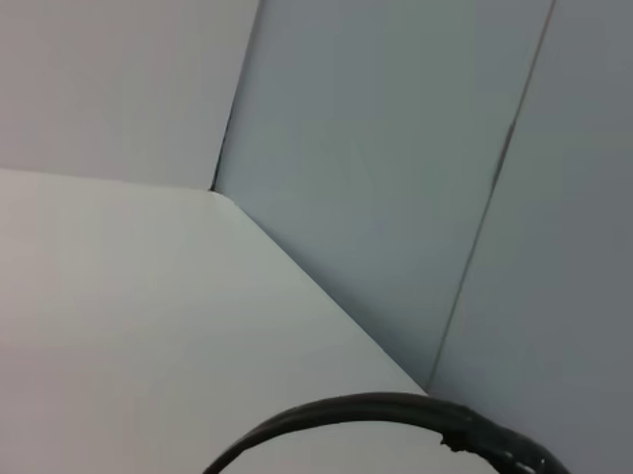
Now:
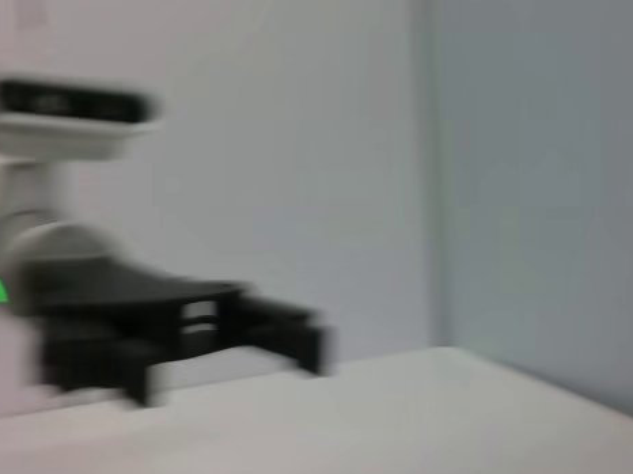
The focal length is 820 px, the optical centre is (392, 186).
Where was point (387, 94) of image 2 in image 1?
out of view
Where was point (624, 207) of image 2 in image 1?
[433, 124]
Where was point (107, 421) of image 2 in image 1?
out of view
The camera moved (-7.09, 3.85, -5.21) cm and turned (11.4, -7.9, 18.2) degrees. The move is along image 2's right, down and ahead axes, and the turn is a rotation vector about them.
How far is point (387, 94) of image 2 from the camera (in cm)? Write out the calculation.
Same point in image 1: out of view, so can't triangulate
Depth by eye ≈ 92.5 cm
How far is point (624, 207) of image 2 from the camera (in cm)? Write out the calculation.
Same point in image 1: (433, 124)
Lens distortion: small
With the camera's turn undone = (433, 124) rotated by (-11.4, 7.9, -18.2) degrees = (551, 257)
Parallax in x = 551 − 624 = -73 px
Pixels from centre = 551 − 392 = 159 px
Depth = (focal length × move right − pixels from centre × move ahead) / parallax = (820 × (-7.09) − 159 × (-5.21)) / (-73) = (-5813.8 − (-828.39)) / (-73) = -4985.41 / (-73) = 68.3 cm
